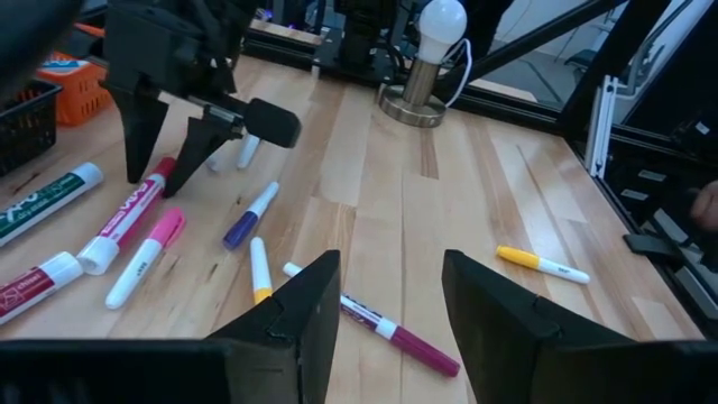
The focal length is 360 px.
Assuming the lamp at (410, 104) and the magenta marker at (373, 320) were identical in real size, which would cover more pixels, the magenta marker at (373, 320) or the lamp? the magenta marker
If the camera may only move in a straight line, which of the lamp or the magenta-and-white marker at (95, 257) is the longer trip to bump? the lamp
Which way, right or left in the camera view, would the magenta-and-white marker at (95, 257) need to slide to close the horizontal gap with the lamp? right
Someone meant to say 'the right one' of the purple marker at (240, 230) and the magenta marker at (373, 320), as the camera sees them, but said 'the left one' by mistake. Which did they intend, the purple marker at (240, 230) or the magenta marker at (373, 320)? the magenta marker
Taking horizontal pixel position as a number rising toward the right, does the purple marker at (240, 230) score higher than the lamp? no
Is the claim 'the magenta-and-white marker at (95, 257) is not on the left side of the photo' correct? no
